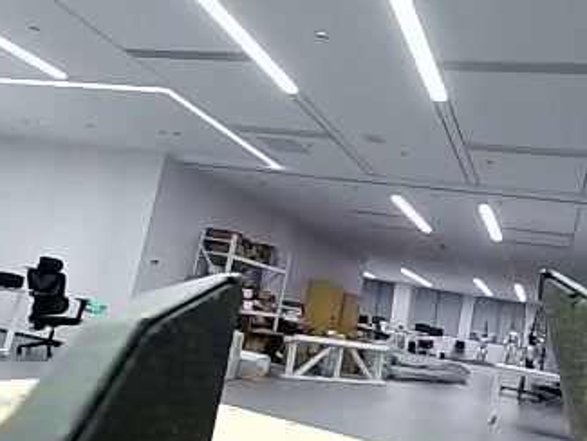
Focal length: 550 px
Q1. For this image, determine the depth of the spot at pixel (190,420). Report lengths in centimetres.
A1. approx. 8.4 centimetres

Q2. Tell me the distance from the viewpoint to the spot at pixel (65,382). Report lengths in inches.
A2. approx. 2.7 inches

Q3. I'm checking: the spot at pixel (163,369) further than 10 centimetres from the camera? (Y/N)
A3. N

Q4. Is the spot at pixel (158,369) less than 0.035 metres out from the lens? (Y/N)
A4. N

